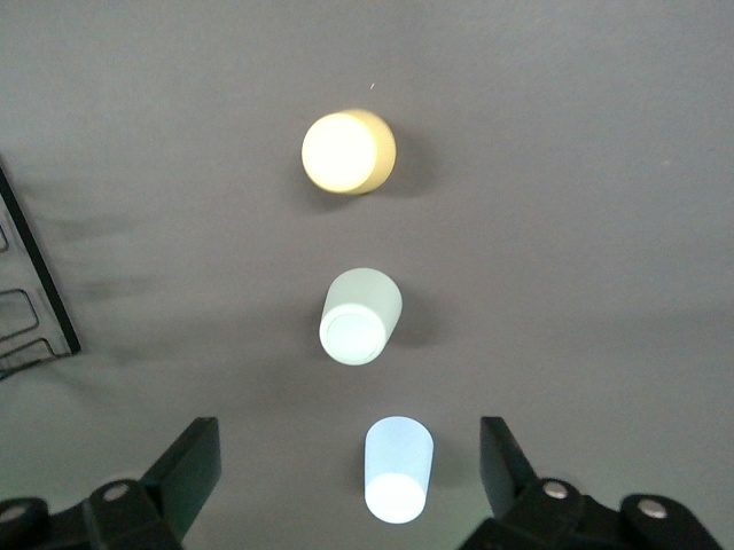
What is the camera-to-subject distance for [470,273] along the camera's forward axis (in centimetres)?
43.8

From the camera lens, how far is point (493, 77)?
0.386m

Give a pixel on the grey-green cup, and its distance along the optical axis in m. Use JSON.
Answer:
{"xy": [359, 317], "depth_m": 0.366}

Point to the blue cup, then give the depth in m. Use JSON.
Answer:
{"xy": [398, 470], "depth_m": 0.418}

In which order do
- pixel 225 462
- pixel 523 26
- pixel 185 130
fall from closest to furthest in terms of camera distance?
pixel 523 26, pixel 185 130, pixel 225 462

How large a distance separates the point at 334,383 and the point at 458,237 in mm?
207

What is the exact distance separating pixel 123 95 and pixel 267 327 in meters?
0.265

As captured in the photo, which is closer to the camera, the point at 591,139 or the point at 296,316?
the point at 591,139

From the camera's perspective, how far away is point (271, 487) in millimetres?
536

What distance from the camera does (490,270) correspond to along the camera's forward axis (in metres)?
0.435

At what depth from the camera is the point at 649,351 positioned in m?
0.444

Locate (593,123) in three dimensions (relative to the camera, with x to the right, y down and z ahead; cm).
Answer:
(19.7, -13.6, 38.9)

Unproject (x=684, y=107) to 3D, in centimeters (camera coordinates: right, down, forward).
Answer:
(27.1, -14.6, 37.9)

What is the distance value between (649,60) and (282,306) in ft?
1.322

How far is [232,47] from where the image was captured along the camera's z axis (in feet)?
1.304

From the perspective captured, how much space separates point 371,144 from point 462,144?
11.3 cm

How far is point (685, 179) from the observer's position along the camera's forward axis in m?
0.395

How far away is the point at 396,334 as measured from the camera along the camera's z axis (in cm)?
46.2

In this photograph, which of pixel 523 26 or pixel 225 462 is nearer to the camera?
pixel 523 26
